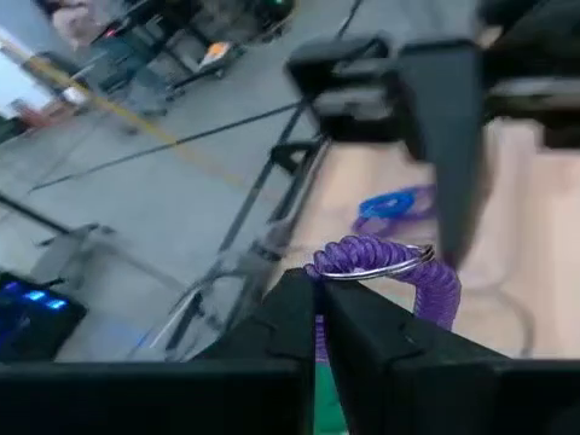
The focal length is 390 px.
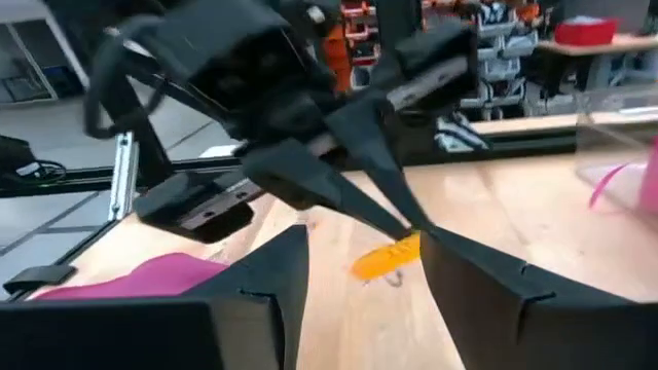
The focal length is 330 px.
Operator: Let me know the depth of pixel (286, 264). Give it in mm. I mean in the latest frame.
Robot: That's 77 mm.
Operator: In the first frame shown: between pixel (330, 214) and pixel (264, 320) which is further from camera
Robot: I'd go with pixel (330, 214).
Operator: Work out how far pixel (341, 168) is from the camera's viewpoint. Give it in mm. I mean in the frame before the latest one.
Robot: Close to 509 mm.
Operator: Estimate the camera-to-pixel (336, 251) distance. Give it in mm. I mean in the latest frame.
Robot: The depth is 352 mm.
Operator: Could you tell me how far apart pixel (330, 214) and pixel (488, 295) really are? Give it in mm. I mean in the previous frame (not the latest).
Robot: 199 mm or so.
